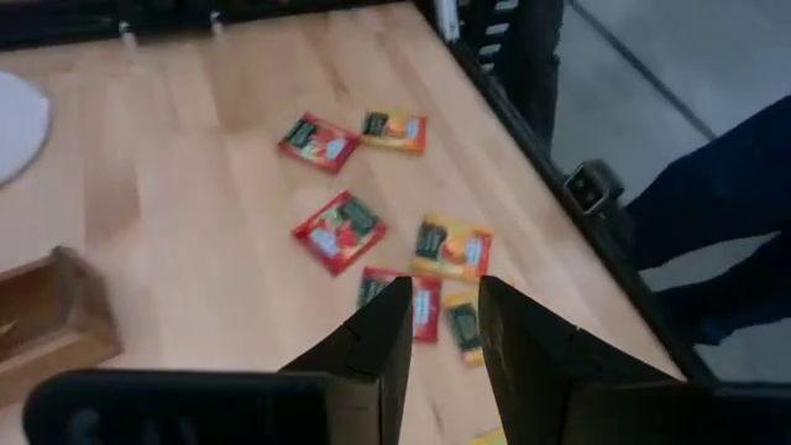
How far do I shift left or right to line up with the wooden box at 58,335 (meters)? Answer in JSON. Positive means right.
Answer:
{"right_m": -0.246}
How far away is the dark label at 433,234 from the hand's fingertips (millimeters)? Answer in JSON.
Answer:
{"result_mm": 307}
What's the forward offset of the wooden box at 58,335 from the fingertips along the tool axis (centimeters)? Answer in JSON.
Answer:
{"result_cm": 13.4}
